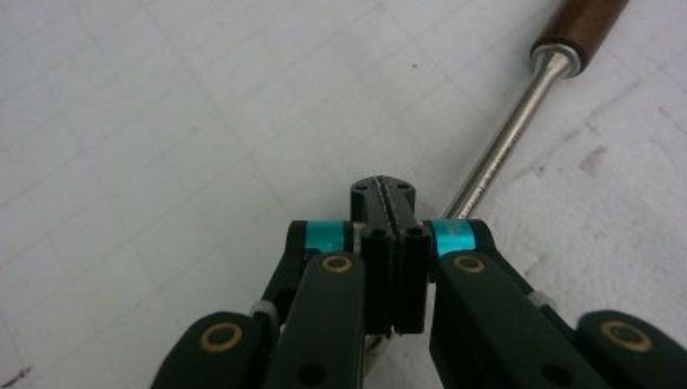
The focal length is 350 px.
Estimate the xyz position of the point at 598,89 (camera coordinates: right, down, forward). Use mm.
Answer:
(85, -35, 116)

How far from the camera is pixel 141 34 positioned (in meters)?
0.136

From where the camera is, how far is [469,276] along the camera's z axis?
0.214ft

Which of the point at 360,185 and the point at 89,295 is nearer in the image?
the point at 360,185

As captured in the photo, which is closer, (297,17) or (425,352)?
(425,352)

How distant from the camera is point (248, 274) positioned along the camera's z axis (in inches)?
4.42

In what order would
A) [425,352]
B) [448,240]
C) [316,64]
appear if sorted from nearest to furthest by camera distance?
[448,240] < [425,352] < [316,64]

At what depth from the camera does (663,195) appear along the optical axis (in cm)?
10.7

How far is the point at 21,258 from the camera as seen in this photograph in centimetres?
12.0

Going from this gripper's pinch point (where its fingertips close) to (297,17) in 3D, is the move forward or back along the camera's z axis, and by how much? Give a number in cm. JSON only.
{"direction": "forward", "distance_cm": 1.9}

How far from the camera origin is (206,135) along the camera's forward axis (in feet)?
0.407

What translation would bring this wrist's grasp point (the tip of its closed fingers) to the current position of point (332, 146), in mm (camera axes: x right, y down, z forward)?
(-12, -23, 7)

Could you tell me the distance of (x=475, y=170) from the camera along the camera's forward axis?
110mm

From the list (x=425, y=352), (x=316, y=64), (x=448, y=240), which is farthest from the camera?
(x=316, y=64)

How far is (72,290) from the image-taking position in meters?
0.116

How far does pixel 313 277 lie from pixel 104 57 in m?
0.131

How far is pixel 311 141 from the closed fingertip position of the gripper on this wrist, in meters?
0.032

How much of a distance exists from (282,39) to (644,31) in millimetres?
125

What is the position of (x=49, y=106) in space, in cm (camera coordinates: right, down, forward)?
(-11.1, -3.3, 13.3)

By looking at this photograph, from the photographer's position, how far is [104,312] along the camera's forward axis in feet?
0.372

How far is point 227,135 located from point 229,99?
0.045 feet

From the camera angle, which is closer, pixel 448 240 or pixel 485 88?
pixel 448 240

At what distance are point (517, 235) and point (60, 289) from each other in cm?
14.9

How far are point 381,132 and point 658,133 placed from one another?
8.8cm

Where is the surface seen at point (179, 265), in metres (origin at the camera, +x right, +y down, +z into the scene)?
(-0.054, 0.023, 0.115)

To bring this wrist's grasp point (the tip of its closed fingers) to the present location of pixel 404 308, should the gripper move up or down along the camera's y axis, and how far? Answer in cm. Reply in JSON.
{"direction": "down", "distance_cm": 1.8}
